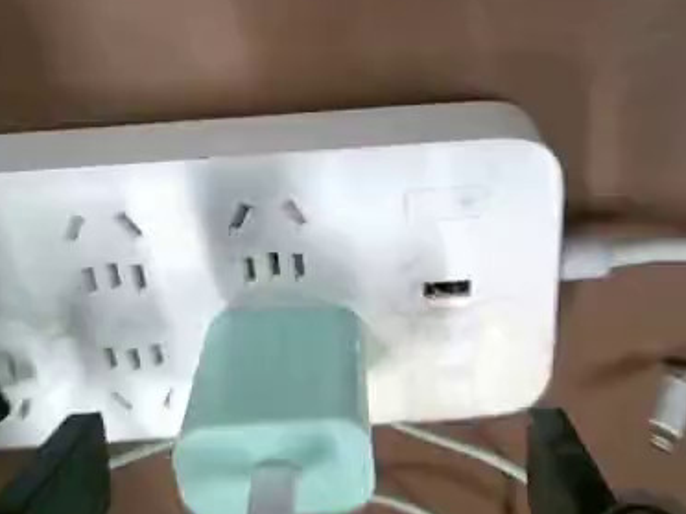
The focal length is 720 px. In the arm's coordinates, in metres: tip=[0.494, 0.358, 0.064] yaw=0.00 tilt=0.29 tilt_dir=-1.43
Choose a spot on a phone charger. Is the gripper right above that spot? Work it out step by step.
Phone charger: pixel (273, 406)
Going straight down, the gripper lands at: (324, 416)
Offset right in the picture ≈ -0.011 m
Offset up in the picture ≈ 0.003 m
Picture right, in the arm's axes = (cos(yaw), sin(yaw)) = (cos(0.00), sin(0.00)) = (1.000, 0.000)
Picture up, in the arm's axes = (-sin(yaw), cos(yaw)) = (0.000, 1.000)
Move = offset right × picture right + offset up × picture up = -0.011 × (1.000, 0.000) + 0.003 × (0.000, 1.000) = (-0.011, 0.003) m
Goal = tip + move = (0.494, 0.358) + (-0.011, 0.003) = (0.483, 0.361) m
Length of the move = √((-0.011)² + 0.003²) = 0.011 m
Lined up (within 0.02 m)? 0.011 < 0.02, so yes
